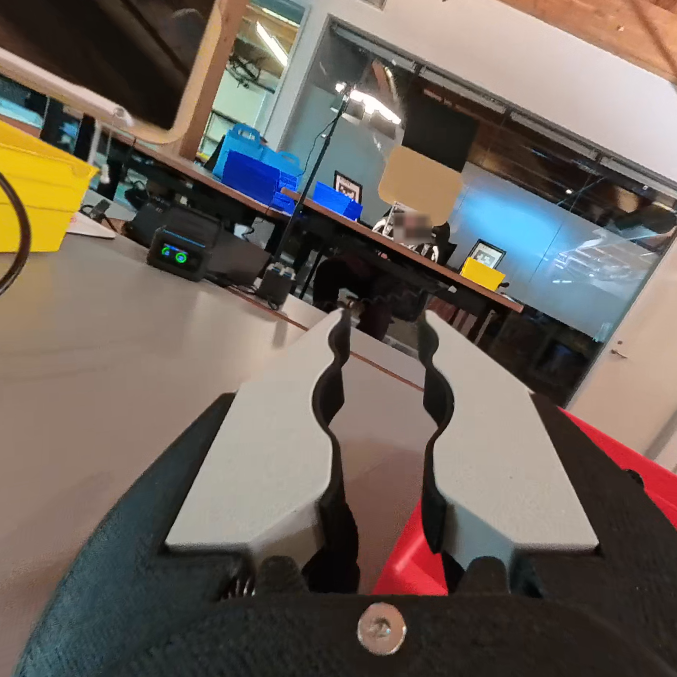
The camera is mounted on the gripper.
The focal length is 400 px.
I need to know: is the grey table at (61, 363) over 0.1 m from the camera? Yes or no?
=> Yes.
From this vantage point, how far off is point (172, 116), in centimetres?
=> 60.3 cm.
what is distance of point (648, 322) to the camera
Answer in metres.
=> 3.498 m.
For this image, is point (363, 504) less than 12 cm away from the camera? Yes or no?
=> No.
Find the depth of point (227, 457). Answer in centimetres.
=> 8.1 cm.
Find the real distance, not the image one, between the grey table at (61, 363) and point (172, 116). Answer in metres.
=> 0.442 m.
